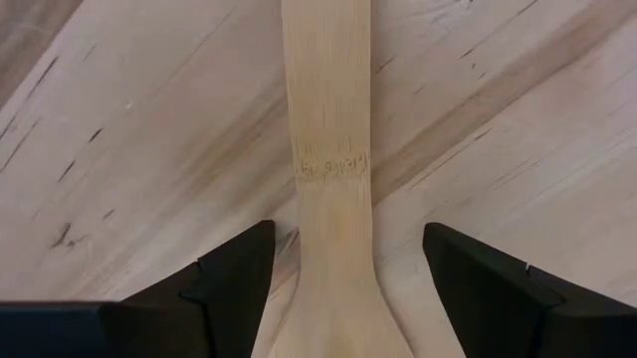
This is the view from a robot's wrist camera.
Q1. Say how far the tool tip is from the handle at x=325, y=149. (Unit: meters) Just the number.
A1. 0.036

